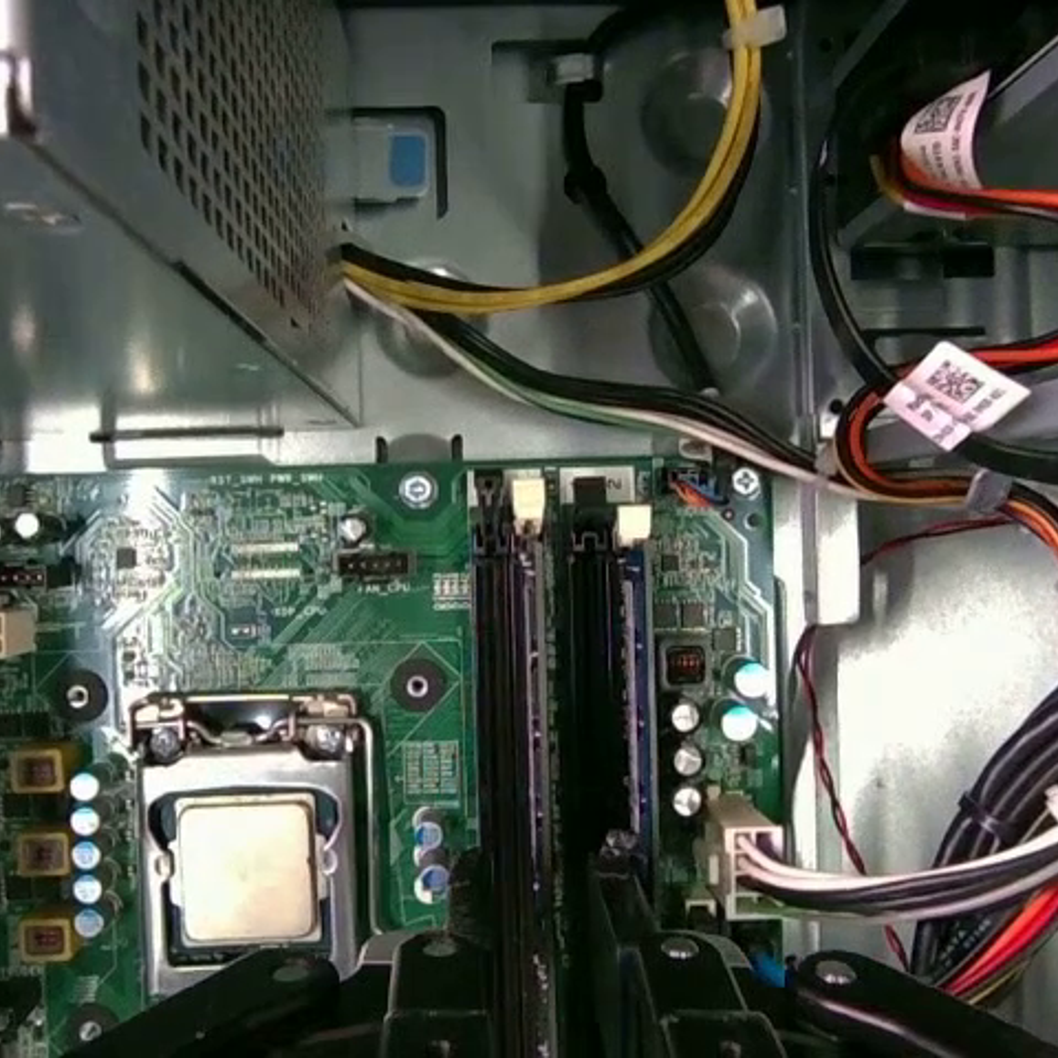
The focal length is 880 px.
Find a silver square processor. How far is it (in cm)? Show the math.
Location: (245, 880)
Edge pixels: (174, 872), (315, 868)
Span in the image = sqrt((315 - 174)**2 + (872 - 868)**2) = 141 px
Actual span ~ 3.1 cm
Depth = focal length * actual span / span in the image = 880 * 3.1 / 141 = 19.3 cm
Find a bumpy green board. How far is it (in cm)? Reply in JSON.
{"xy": [208, 589], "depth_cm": 19.4}
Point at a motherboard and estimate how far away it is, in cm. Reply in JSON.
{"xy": [137, 728], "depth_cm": 19.1}
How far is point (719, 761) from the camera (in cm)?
18.8
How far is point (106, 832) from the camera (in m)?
0.190
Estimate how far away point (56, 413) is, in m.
0.166
